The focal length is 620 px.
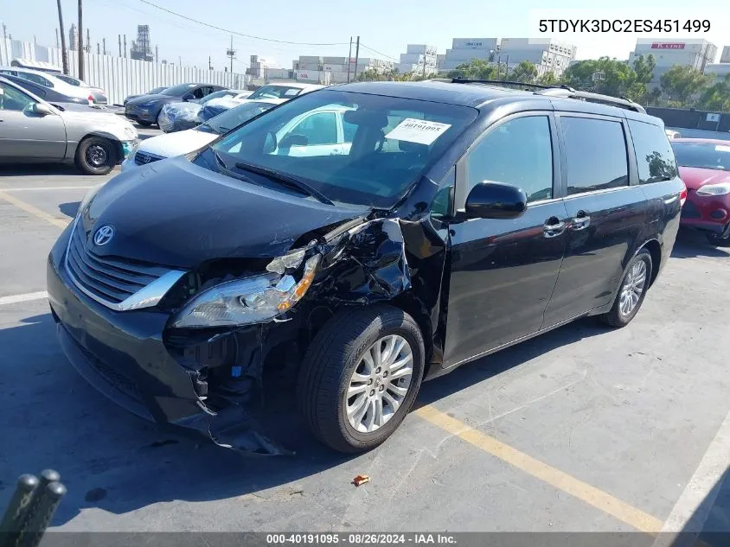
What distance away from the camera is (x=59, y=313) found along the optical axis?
3.14m

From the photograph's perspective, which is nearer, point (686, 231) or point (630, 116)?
point (630, 116)

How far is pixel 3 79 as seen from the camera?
9.24 m

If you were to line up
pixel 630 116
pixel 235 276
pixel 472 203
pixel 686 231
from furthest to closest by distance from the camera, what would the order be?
pixel 686 231 > pixel 630 116 > pixel 472 203 > pixel 235 276

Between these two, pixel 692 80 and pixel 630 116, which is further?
pixel 692 80

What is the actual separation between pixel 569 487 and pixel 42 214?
636cm

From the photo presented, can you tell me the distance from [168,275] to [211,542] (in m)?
1.14

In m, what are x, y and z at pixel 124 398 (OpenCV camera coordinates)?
(-1.09, 0.57, 2.81)

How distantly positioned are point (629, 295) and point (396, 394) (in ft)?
10.1

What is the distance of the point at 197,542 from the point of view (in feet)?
8.34

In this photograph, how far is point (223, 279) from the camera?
2760 mm

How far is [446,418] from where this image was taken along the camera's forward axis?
12.2ft

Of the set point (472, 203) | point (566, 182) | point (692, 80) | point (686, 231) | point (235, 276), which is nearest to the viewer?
point (235, 276)

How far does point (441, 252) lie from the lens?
10.7 feet

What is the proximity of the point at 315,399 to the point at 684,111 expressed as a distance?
37.6 m

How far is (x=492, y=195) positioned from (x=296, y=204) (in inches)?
40.4

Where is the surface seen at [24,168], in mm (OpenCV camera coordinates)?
(-5499, -1691, 10067)

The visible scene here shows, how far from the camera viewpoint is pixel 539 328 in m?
4.25

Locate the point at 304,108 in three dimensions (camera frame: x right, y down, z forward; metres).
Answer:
(-0.42, -1.14, 4.31)

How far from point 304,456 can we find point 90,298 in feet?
4.26

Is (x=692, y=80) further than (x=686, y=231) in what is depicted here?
Yes

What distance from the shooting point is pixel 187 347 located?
2.65 metres

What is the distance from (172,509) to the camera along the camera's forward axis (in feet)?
8.90
